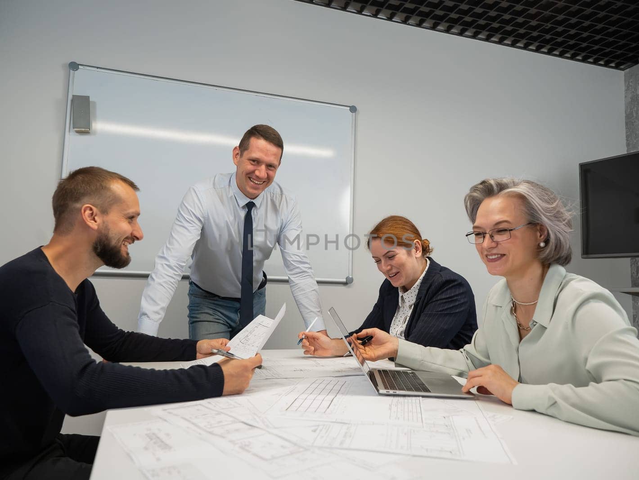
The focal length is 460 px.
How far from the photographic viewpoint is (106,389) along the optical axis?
0.92m

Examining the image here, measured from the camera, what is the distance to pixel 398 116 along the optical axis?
137 inches

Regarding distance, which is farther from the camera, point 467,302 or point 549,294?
point 467,302

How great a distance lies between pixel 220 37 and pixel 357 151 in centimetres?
120

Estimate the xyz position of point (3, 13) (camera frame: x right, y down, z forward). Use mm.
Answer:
(-1814, -1299, 2621)

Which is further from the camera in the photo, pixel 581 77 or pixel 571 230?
pixel 581 77

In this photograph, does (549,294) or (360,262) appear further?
(360,262)

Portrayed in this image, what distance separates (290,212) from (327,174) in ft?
2.41

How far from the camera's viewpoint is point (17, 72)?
263cm

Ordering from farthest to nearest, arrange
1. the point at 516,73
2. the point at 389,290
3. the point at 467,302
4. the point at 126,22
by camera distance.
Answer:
the point at 516,73, the point at 126,22, the point at 389,290, the point at 467,302

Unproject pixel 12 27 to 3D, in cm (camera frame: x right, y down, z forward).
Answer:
(-176, -122, 263)

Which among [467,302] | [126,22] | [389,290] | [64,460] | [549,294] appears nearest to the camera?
[64,460]

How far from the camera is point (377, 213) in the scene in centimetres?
337

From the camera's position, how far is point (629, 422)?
0.90 metres

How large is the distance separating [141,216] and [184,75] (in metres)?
0.95

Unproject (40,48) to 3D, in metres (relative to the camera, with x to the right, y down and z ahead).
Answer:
(-1.63, -1.11, 2.67)

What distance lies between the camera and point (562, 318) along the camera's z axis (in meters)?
1.11

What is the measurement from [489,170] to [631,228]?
3.45ft

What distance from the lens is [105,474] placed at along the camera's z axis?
2.15 ft

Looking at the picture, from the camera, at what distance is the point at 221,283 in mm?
2491

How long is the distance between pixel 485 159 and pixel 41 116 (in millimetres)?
3134

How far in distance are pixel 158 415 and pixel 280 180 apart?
7.61 ft

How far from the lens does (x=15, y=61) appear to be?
2629 millimetres
